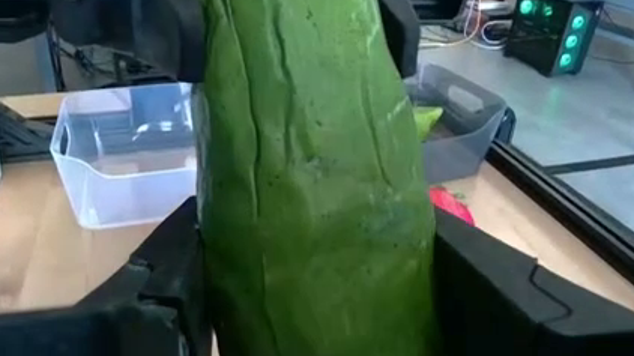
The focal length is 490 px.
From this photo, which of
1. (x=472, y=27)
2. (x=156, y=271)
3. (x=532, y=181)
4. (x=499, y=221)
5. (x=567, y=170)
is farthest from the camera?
(x=472, y=27)

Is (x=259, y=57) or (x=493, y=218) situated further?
(x=493, y=218)

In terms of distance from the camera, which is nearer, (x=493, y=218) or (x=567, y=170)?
(x=493, y=218)

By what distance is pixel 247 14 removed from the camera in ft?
0.267

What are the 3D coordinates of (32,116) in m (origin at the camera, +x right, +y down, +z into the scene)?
(-0.363, -0.078, 0.592)

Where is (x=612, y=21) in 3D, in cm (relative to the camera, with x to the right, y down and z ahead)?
(190.4, -101.6, 329.0)

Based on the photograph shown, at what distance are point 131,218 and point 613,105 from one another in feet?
9.860

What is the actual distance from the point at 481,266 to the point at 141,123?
512mm

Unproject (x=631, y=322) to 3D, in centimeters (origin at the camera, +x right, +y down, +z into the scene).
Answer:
(3.9, 1.8, 6.6)

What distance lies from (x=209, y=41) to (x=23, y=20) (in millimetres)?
94

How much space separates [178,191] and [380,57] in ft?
1.204

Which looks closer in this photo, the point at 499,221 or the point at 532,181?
the point at 499,221

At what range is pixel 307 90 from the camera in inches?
3.20

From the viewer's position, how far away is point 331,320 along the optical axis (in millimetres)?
80

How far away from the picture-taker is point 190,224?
9.1cm

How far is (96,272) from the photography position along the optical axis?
38.5cm

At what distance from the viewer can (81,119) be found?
19.69 inches

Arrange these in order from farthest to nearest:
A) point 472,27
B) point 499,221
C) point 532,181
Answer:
1. point 472,27
2. point 532,181
3. point 499,221

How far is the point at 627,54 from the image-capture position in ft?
10.954

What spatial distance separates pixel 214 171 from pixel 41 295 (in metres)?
0.348

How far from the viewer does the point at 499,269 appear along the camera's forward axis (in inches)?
3.14

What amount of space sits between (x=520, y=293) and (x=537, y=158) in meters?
2.392

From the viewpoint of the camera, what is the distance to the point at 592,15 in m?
2.981
